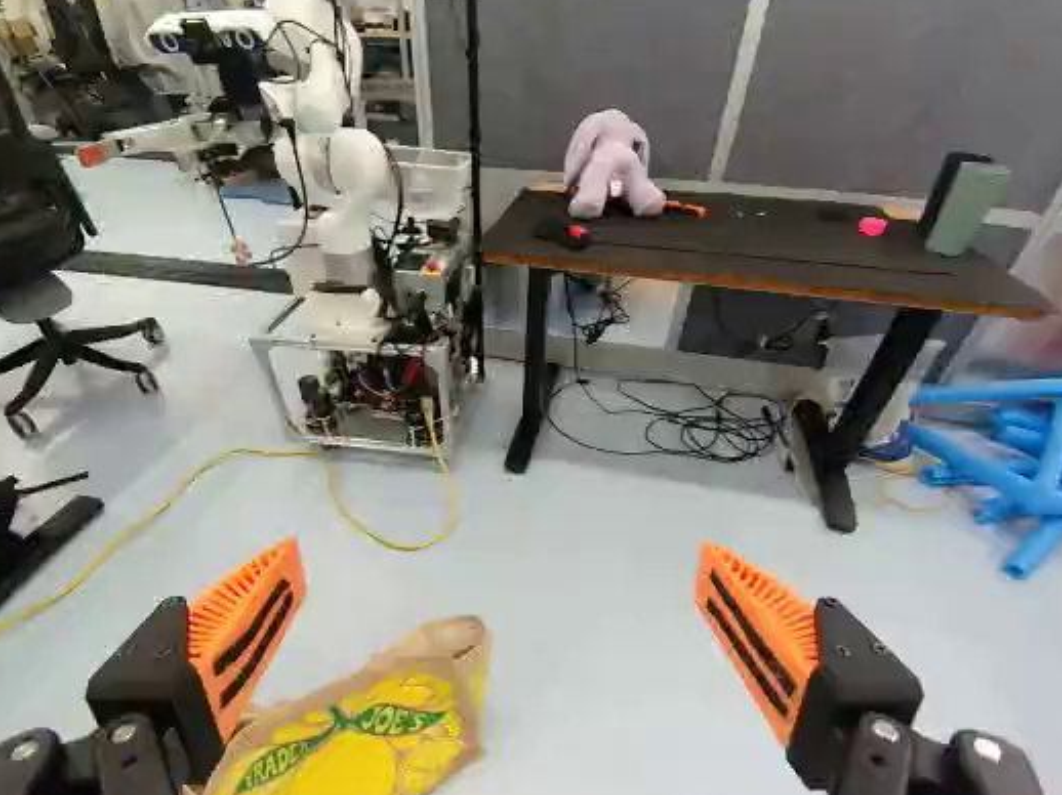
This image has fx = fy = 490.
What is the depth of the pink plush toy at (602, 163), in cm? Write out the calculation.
Actual span ≈ 20.6 cm
Edge pixels: (565, 165), (647, 161)
Apparent span = sqrt((647 - 565)^2 + (165 - 161)^2) = 82 px
Distance = focal length * actual span / apparent span = 490 * 20.6 / 82 = 123.1 cm
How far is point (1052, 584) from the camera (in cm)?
115.8
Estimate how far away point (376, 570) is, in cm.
119.0
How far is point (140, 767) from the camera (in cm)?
9.8
